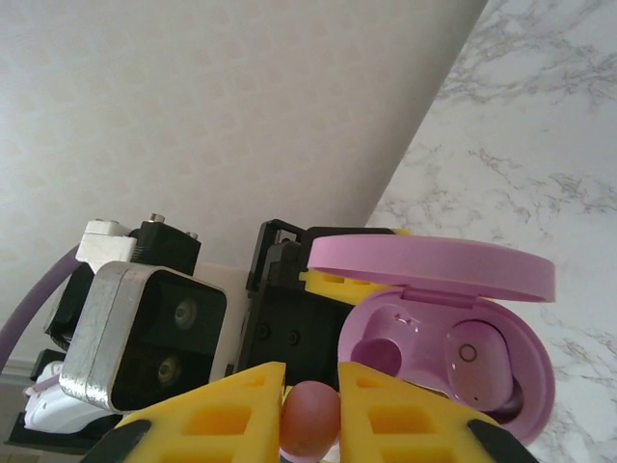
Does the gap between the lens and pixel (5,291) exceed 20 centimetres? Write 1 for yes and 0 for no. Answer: 1
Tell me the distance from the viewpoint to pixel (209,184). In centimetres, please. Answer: approx. 64.4 centimetres
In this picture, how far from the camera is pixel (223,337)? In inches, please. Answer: approx. 6.0 inches
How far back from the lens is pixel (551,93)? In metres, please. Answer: approx. 0.482 metres
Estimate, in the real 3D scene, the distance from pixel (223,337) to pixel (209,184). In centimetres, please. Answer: approx. 52.5 centimetres
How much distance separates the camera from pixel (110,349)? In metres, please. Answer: approx. 0.103 metres
